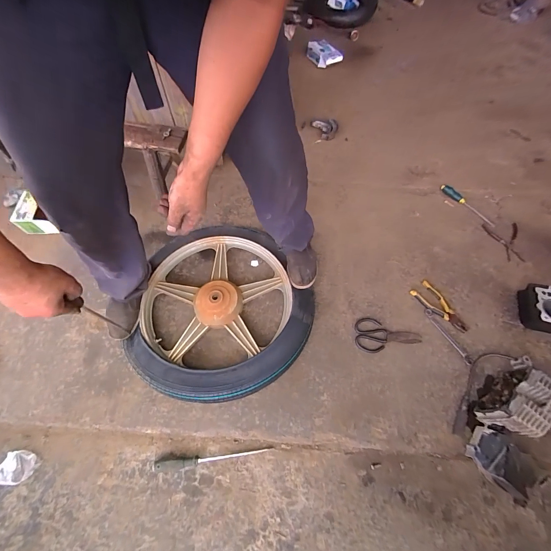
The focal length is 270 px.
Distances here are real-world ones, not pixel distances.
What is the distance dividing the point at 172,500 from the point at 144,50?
962 mm

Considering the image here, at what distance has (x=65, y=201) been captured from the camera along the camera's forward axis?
450mm

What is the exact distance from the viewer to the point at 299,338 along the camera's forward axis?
0.788m

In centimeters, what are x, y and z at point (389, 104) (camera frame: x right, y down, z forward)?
(65.4, -98.6, 158.2)

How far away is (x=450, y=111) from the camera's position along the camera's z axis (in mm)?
1550

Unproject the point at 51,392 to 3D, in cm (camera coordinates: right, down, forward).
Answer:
(-65.6, 34.2, 80.5)

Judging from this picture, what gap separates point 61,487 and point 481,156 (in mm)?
2030

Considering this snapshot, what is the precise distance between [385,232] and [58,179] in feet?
3.273

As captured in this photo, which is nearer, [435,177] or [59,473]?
[59,473]

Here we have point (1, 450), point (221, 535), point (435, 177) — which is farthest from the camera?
point (435, 177)

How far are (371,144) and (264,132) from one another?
102.3 cm

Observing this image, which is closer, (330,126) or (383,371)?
(383,371)

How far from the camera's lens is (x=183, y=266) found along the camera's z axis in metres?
0.977

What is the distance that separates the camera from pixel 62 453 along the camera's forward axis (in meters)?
0.745

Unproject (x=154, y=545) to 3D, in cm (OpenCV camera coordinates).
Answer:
(-29.2, 65.2, 66.2)

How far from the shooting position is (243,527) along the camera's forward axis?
2.222 ft

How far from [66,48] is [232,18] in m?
0.230

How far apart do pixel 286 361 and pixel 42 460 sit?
712 mm

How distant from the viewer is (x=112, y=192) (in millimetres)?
526

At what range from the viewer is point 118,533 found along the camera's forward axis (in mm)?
674

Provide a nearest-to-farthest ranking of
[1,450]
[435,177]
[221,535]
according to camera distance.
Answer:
[221,535] → [1,450] → [435,177]

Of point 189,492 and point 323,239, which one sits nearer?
point 189,492

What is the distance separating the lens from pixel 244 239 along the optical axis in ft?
3.191
